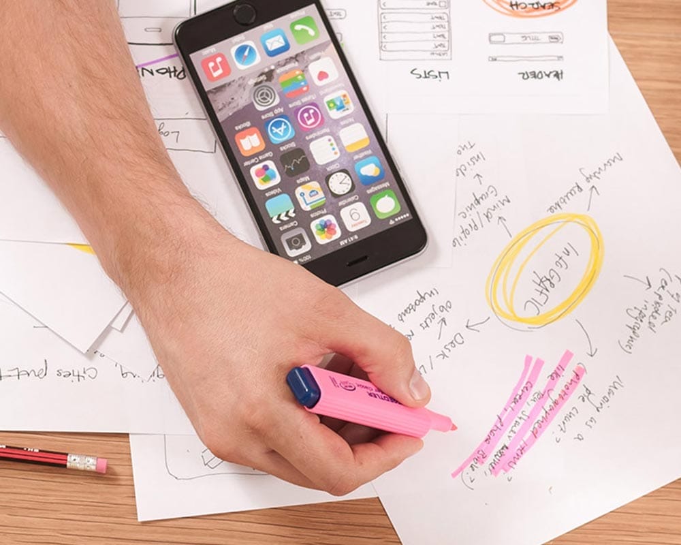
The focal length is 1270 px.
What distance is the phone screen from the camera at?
From where the picture was taken, the phone screen is about 0.574 metres away.
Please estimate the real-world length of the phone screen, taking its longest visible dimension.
End to end, the phone screen spans about 0.107 metres.
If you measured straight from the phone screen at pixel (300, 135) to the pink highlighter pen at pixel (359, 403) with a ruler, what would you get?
Between the phone screen at pixel (300, 135) and the pink highlighter pen at pixel (359, 403), the distance is 0.141 metres.
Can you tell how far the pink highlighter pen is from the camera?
The camera sees the pink highlighter pen at a depth of 0.494 metres.
